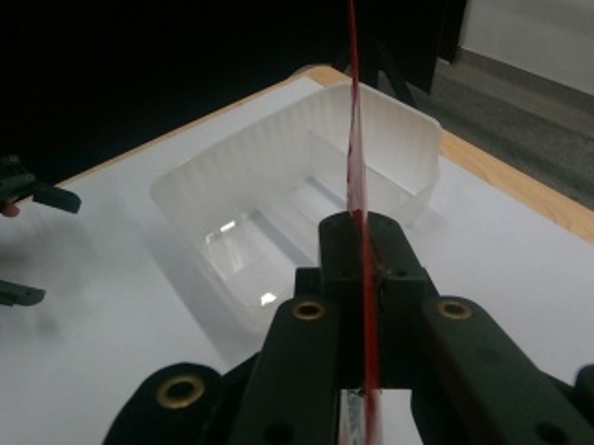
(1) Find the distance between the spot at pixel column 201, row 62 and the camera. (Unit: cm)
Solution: Roughly 123.7 cm.
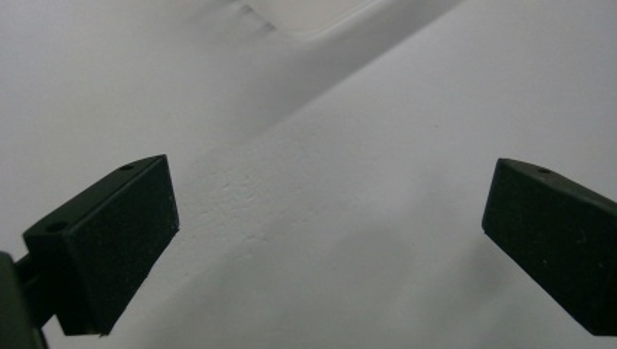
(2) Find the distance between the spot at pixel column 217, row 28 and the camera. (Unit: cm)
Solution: Roughly 19.6 cm.
